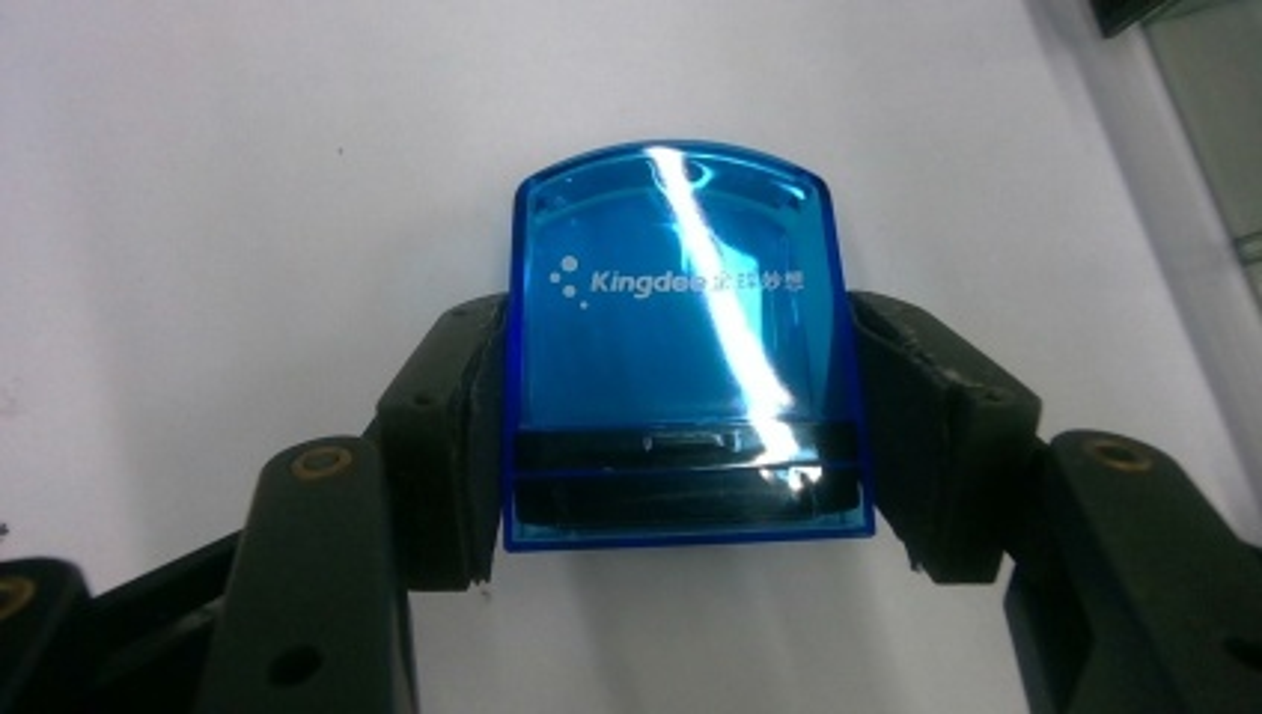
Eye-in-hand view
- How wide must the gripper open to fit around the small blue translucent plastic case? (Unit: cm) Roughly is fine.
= 5
